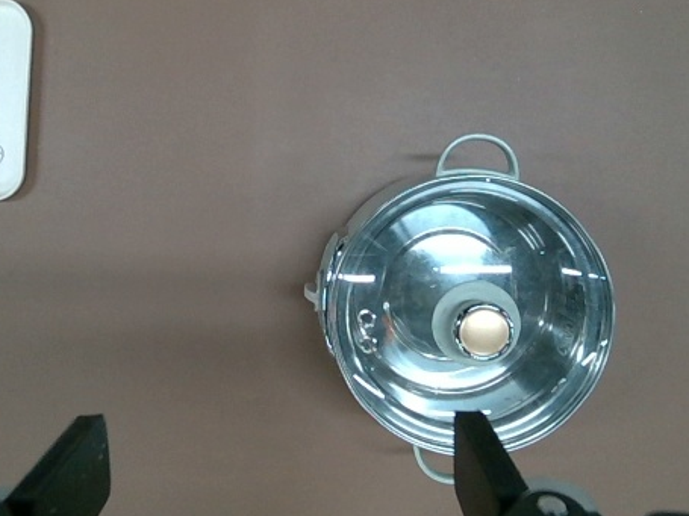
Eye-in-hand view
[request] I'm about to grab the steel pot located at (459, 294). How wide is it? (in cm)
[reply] 24.1cm
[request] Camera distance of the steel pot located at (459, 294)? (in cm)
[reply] 46.5cm
